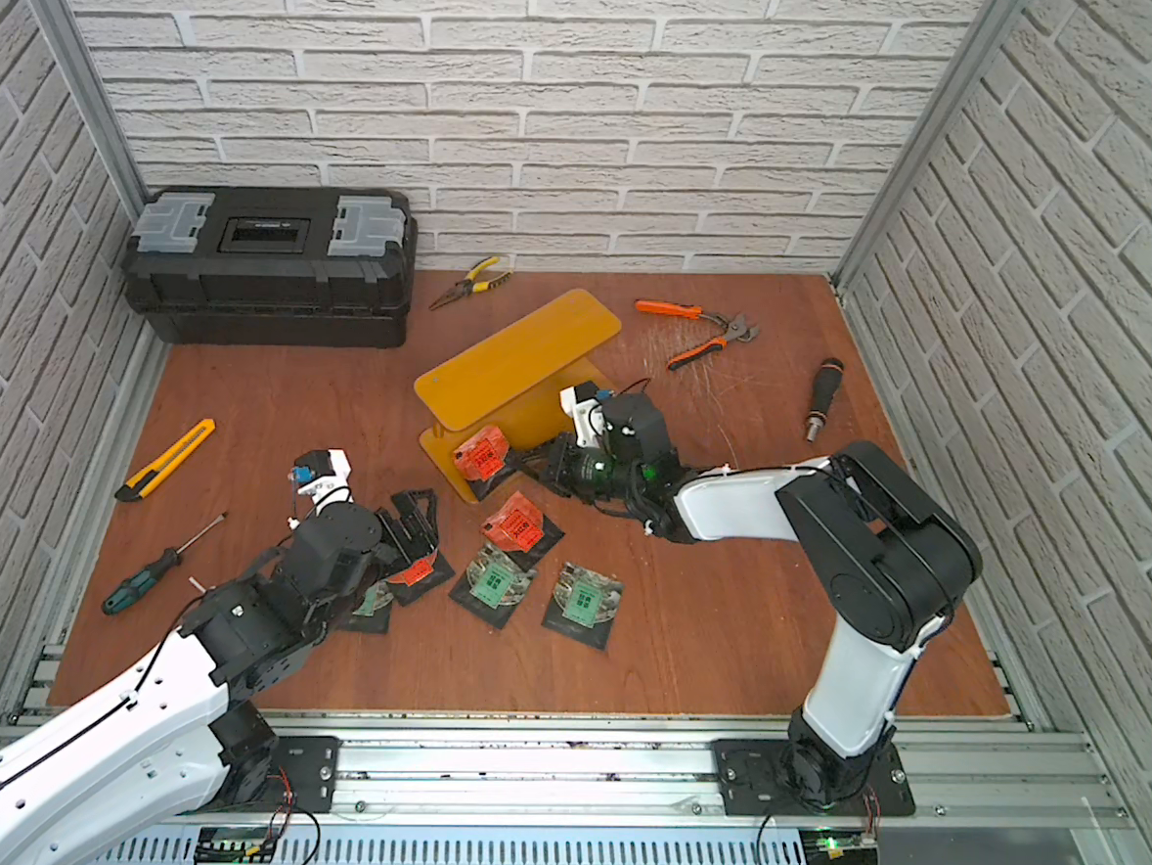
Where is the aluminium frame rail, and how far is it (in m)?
(390, 780), 0.768 m
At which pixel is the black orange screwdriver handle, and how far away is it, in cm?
(830, 373), 108.0 cm
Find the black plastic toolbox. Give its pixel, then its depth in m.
(321, 268), 0.998 m
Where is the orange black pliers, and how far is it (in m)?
(736, 330), 1.145 m
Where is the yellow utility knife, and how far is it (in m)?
(166, 458), 0.985 m
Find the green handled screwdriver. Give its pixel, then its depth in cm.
(135, 587), 86.2 cm
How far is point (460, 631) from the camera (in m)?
0.856
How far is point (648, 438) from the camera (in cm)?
76.1
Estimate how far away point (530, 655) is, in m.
0.838
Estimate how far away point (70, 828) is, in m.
0.524
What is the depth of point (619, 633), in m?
0.854
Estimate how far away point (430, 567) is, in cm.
89.9
